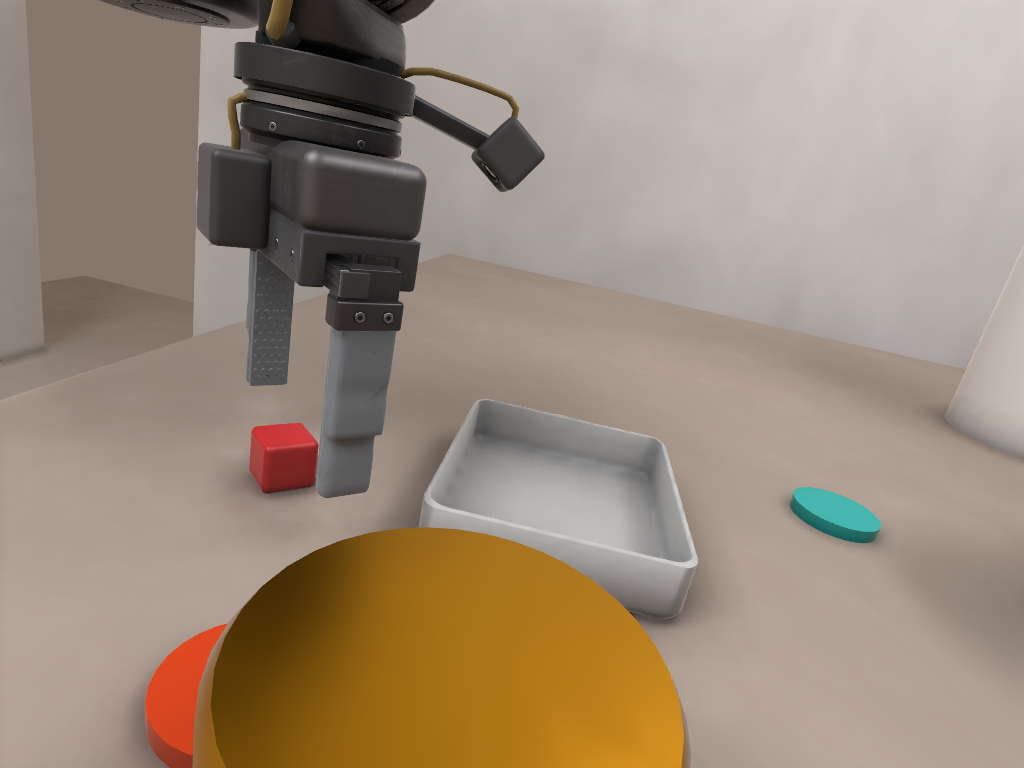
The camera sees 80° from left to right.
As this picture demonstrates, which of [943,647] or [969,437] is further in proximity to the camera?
[969,437]

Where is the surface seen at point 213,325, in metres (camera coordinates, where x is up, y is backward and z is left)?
(0.136, -1.422, 0.694)

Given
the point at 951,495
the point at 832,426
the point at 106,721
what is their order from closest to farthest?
the point at 106,721 → the point at 951,495 → the point at 832,426

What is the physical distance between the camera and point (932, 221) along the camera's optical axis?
1106 mm

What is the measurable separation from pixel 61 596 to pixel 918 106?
1329mm

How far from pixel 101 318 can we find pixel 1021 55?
9.754ft

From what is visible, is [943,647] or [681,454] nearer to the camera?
[943,647]

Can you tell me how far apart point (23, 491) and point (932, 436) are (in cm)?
72.9

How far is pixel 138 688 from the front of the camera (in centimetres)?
18.4

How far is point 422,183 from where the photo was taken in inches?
9.06

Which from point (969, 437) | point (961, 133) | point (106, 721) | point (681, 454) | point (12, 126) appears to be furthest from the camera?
point (12, 126)

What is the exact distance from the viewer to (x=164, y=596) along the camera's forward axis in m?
0.220

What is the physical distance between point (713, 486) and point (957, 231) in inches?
40.57

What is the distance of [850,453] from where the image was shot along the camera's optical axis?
519 millimetres

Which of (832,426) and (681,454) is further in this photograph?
(832,426)

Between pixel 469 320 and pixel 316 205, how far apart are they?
48.8 centimetres

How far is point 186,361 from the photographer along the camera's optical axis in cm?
42.6

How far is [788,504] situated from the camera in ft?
1.307

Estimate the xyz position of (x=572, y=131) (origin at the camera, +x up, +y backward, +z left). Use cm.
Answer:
(48.2, -116.7, -11.6)

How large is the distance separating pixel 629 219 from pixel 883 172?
0.452 metres

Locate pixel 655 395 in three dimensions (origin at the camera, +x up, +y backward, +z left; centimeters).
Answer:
(-1.1, -56.6, -13.3)

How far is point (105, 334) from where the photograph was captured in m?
2.373

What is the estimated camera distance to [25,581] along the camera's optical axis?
0.703 feet
